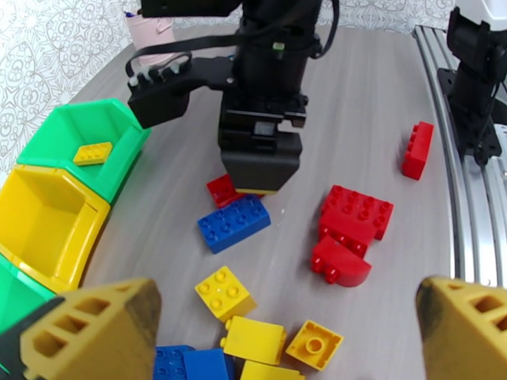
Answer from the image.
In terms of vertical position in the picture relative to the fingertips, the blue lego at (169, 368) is further down.
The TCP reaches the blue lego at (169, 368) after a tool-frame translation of 4 inches to the left, 6 inches down and 1 inch forward.
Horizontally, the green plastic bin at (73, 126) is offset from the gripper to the left.
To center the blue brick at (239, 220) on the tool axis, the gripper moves 2 inches to the left and 3 inches down.
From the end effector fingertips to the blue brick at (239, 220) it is 7 inches.
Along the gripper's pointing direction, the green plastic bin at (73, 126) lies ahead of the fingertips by 11 inches.
